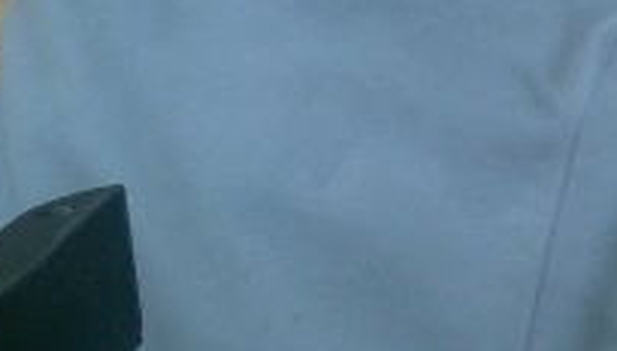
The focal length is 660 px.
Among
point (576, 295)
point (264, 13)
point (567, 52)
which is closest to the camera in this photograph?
point (576, 295)

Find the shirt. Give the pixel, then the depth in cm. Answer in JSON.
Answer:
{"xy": [367, 177], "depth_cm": 15.3}

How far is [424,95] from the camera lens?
159 millimetres

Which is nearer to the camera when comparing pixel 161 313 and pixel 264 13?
pixel 161 313

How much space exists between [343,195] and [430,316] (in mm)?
34

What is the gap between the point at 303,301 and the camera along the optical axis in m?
0.146

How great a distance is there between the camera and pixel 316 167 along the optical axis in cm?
15.7

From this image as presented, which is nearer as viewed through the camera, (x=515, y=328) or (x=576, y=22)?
(x=515, y=328)

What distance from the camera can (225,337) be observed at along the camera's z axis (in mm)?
149

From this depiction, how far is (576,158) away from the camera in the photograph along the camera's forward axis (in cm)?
14.2

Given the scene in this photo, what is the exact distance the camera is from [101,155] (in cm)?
17.7

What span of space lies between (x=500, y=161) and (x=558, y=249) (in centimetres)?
2.4

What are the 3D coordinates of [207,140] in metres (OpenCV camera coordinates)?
(-0.024, -0.009, 0.169)

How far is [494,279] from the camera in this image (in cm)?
13.6

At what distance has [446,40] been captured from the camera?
163 mm

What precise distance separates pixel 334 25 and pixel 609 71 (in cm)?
7.1

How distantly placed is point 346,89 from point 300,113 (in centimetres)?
1.3

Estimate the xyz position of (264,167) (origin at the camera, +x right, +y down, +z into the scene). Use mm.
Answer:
(-10, -2, 161)
